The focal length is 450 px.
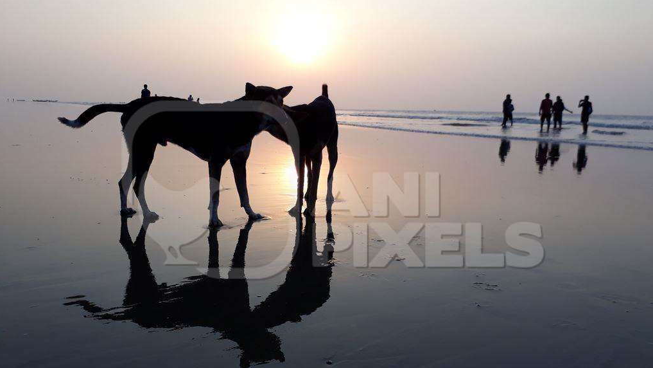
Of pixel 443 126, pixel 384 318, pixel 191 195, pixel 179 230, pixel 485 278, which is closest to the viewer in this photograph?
pixel 384 318

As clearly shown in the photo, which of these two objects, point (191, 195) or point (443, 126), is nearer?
point (191, 195)

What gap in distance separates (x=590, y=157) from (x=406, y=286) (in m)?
13.6

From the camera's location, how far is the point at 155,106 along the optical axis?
6373 millimetres

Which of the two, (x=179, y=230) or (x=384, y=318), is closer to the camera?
(x=384, y=318)

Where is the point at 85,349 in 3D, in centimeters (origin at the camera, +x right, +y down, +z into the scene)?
(-157, 107, 295)

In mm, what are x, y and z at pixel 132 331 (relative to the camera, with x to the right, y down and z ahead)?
(-1374, 1040, 3220)

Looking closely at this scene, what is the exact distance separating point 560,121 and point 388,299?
31452 millimetres

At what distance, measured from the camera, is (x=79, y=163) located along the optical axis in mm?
11263

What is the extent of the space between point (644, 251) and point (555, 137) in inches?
844

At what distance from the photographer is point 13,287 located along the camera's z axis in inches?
154

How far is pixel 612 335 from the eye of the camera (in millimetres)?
3209

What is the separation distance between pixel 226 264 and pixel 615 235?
4.88 m

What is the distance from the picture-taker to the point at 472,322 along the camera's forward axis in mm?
3438

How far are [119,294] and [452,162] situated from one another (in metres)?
11.0

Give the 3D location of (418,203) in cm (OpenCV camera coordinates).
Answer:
(153, 33, 758)

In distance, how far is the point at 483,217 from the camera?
6.73 metres

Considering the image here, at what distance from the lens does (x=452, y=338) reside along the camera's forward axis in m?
3.19

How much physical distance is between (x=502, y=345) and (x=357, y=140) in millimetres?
18158

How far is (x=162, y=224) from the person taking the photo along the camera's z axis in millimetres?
6182

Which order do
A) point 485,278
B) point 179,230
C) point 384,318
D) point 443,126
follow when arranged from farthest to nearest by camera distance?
point 443,126 → point 179,230 → point 485,278 → point 384,318

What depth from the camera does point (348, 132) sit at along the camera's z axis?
2722 cm
